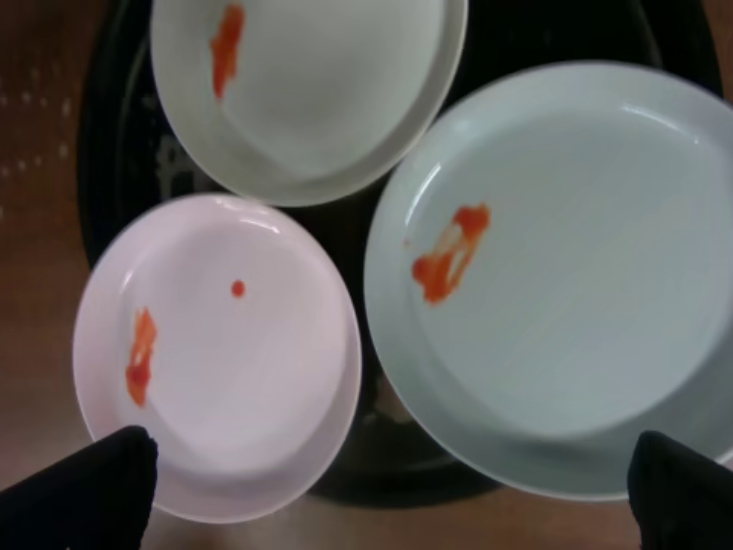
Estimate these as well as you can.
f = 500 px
Give me the range from the camera to the spot at (637, 303). Depth: 0.217 m.
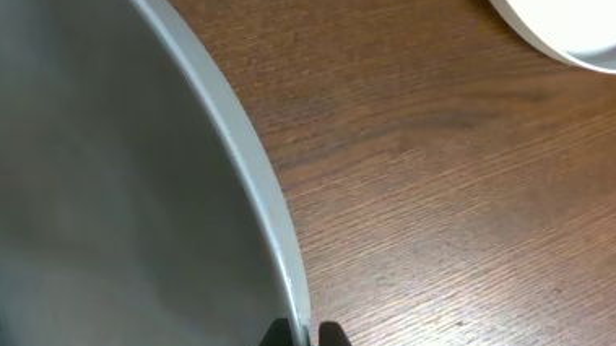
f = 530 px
Give me the range from the camera to the spot at (581, 233). Depth: 0.297 m.
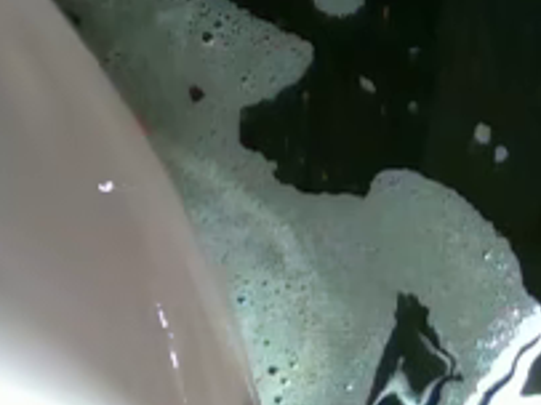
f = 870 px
Give me the range from the camera to the spot at (467, 142). Depth: 0.115 m.
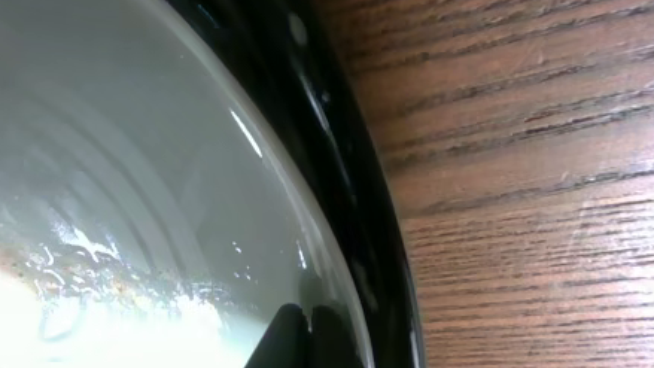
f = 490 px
Give me the range from the camera to the spot at (498, 204). Depth: 0.088 m.
